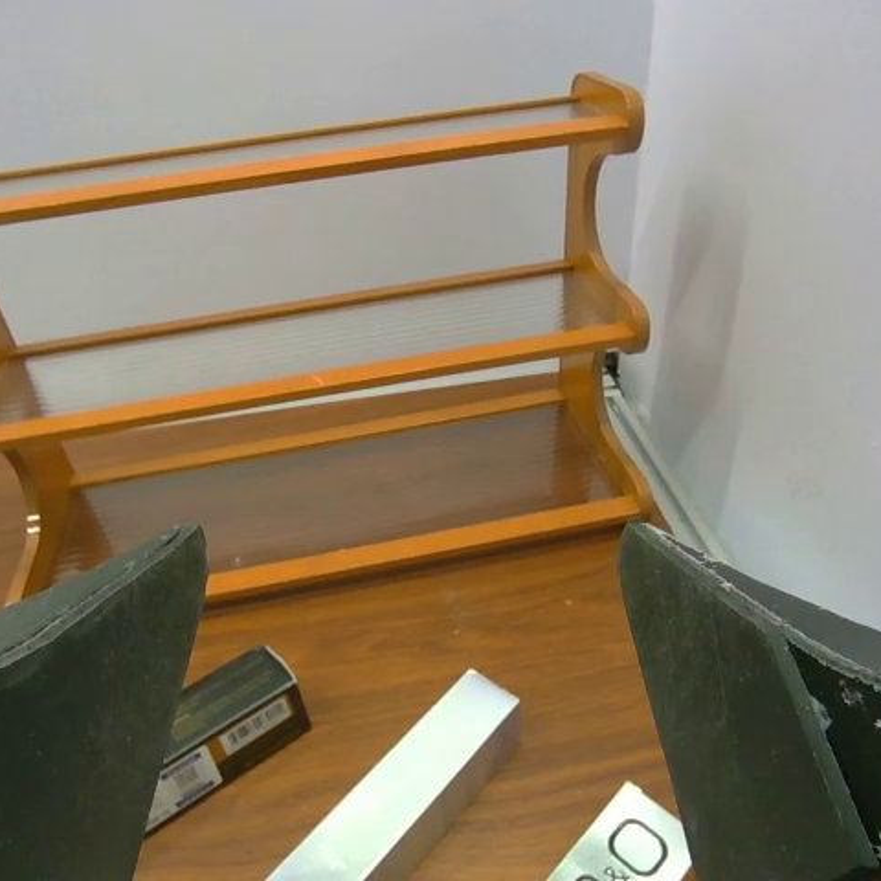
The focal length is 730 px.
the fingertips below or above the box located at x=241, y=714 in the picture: above
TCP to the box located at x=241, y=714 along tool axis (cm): 6.8
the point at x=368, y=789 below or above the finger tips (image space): below
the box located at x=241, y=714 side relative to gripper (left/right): left
